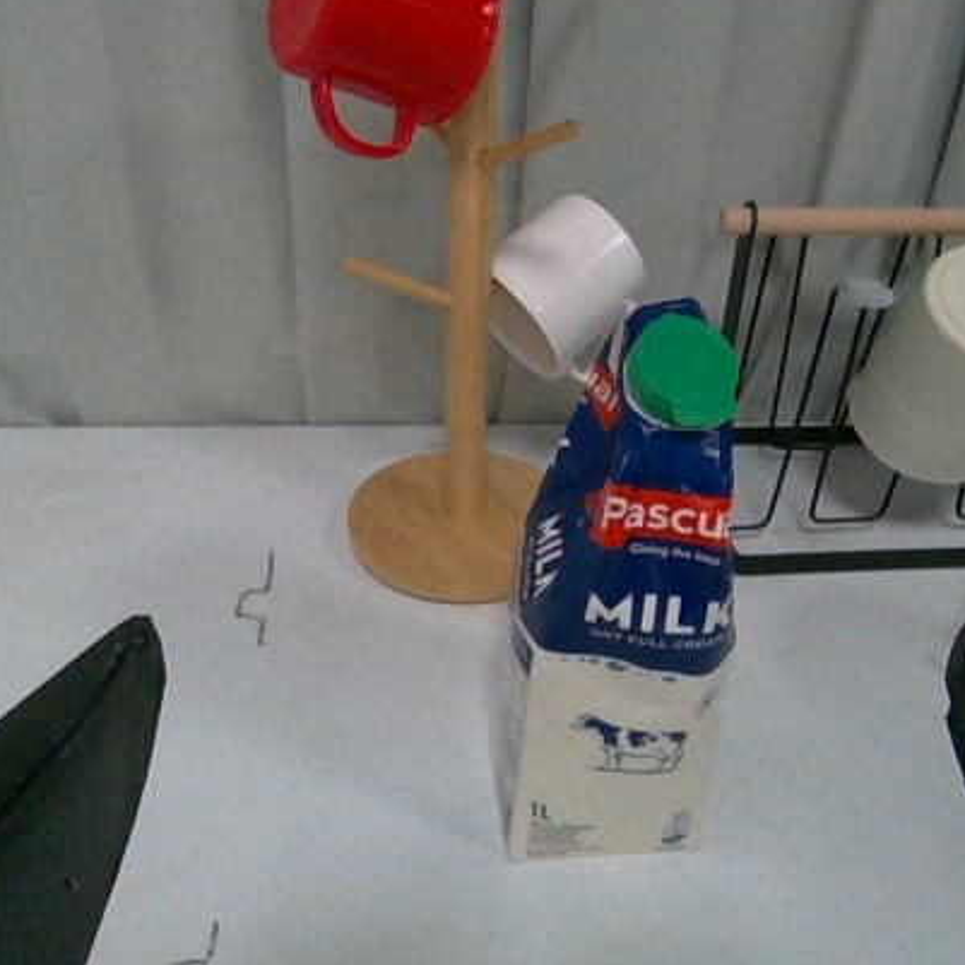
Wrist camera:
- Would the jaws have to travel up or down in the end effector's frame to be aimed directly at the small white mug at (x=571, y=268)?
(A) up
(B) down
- B
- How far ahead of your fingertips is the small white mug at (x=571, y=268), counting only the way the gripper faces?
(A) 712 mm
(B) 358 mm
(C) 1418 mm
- B
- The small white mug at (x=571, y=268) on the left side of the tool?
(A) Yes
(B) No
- B
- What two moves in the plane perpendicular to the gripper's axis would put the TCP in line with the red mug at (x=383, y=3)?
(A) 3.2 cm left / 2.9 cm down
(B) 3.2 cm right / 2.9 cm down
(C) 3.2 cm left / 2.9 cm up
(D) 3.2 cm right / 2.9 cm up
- C
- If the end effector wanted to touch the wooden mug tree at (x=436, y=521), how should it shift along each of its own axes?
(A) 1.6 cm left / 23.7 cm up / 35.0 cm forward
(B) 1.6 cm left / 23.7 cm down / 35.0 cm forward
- B
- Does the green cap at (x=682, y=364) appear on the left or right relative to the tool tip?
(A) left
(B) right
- B
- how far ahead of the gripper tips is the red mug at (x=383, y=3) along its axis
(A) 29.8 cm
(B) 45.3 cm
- A
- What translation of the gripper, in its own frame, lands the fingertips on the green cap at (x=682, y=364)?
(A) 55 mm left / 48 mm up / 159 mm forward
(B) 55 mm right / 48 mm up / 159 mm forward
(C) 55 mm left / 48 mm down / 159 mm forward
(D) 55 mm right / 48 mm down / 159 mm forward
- D
